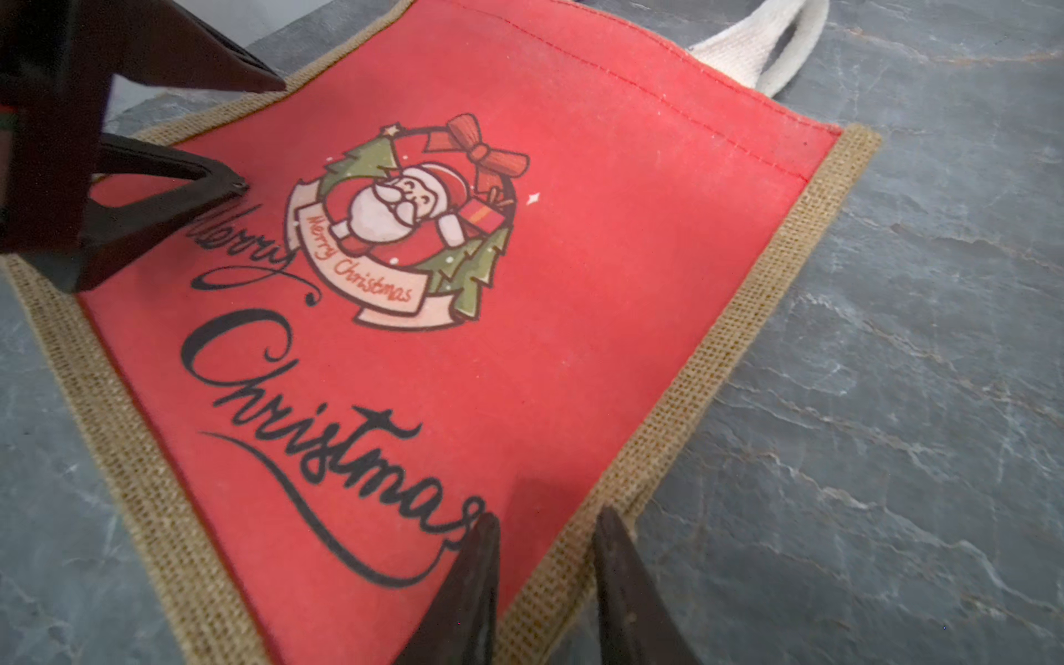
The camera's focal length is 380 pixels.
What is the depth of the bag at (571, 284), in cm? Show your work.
Actual span ≈ 32.0 cm
Endpoints: (115, 494), (877, 144)
Apparent span = √((877 − 115)² + (494 − 144)²) = 839 px
Distance = focal length × actual span / apparent span = 380 × 32.0 / 839 = 14.5 cm
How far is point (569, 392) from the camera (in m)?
0.125
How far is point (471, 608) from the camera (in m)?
0.069
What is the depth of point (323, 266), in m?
0.151
